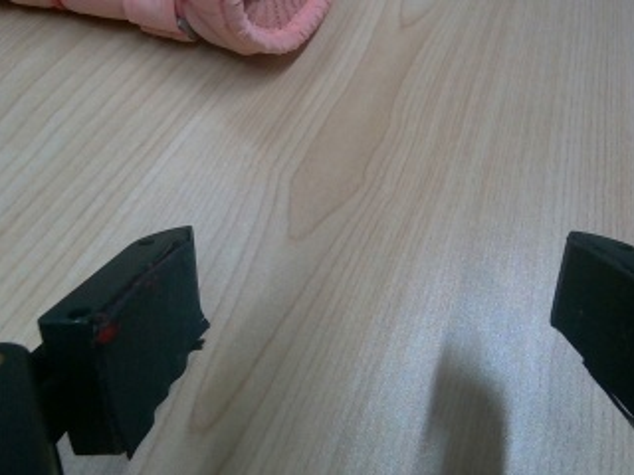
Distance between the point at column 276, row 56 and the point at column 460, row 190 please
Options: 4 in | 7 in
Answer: 4 in
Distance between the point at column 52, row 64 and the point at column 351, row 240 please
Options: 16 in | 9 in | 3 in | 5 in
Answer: 5 in
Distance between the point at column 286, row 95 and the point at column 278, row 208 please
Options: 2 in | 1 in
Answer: 2 in
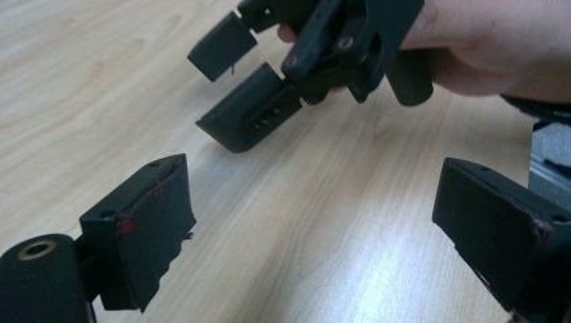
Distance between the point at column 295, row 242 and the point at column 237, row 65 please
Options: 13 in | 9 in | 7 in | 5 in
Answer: 7 in
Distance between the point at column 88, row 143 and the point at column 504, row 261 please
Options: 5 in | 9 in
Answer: 9 in
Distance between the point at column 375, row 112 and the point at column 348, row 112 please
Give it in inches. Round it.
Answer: 1 in
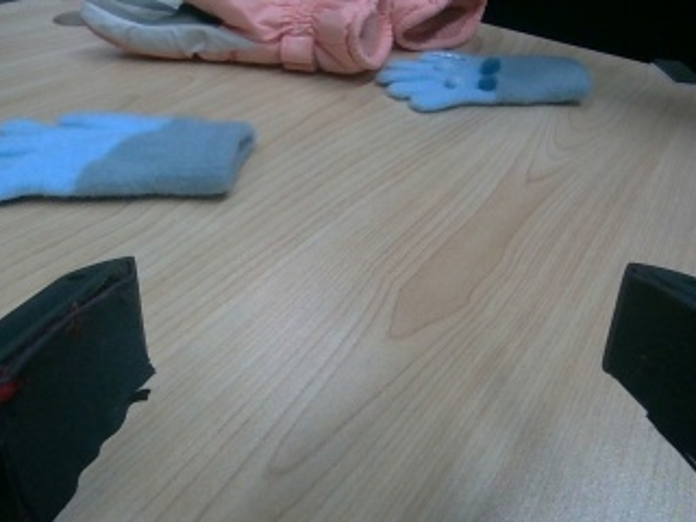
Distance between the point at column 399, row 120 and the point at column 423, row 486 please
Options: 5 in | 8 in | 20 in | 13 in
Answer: 8 in
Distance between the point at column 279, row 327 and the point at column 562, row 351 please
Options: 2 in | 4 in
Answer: 4 in
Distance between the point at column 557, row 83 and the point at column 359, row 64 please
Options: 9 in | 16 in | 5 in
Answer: 5 in
